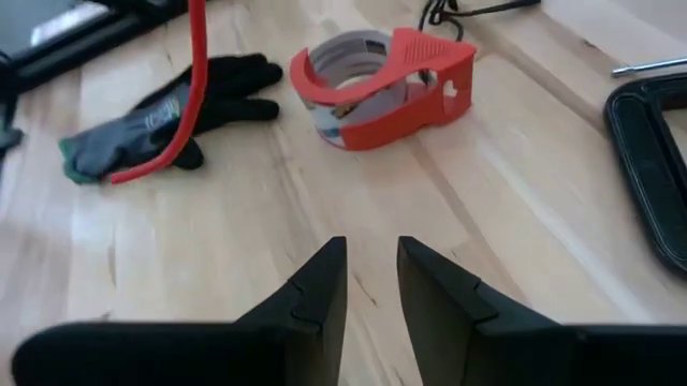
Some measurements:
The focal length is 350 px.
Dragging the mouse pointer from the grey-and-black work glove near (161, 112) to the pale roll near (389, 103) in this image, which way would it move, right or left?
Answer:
Right.
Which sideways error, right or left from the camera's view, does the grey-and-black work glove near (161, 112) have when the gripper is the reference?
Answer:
Left.
